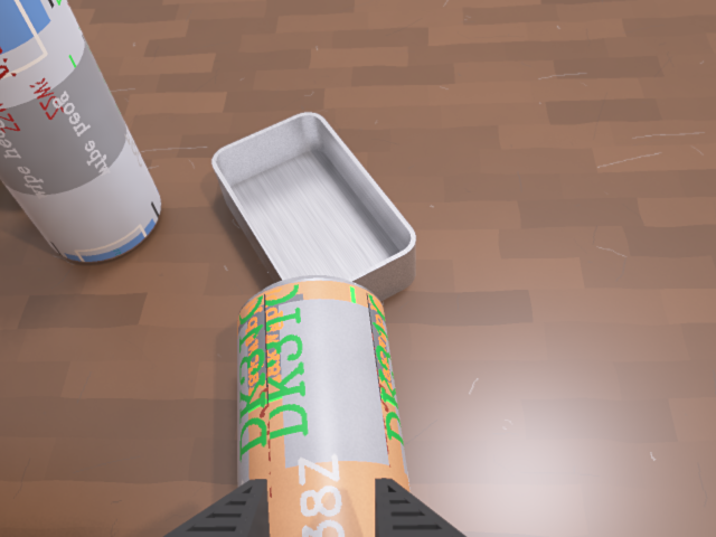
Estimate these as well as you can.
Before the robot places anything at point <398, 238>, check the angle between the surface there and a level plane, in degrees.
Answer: 89 degrees.
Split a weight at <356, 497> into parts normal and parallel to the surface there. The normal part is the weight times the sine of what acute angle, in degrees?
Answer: 65 degrees.
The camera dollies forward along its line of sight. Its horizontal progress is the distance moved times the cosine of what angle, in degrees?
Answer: 55 degrees.
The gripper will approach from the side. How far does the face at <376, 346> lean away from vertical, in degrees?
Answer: 33 degrees.
